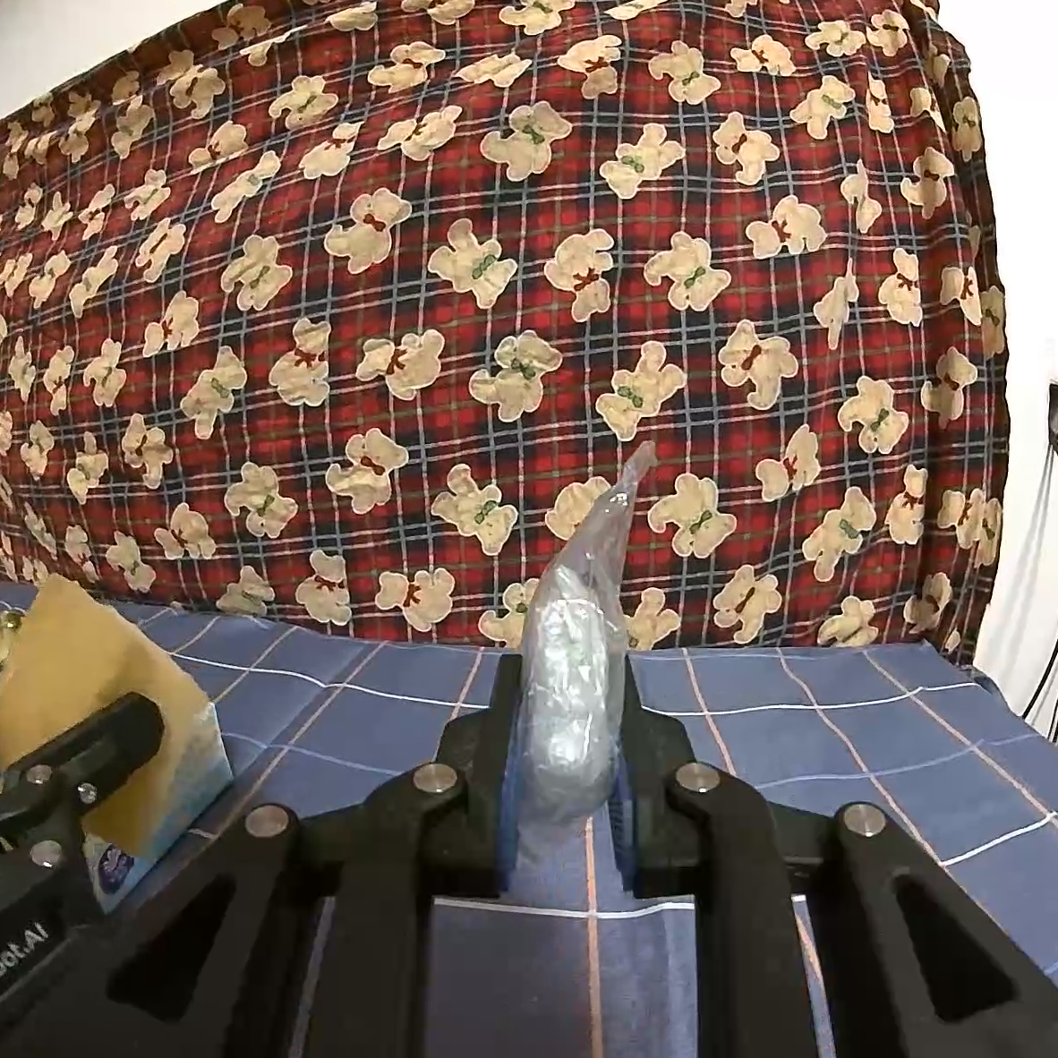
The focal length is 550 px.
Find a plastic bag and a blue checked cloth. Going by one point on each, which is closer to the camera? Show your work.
Plastic bag: pixel (574, 641), depth: about 9.6 cm
Blue checked cloth: pixel (568, 972), depth: about 15.8 cm
Comparison: 9.6 < 15.8
Closer: plastic bag
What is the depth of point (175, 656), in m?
0.39
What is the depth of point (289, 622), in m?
0.50
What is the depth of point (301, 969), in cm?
4.9
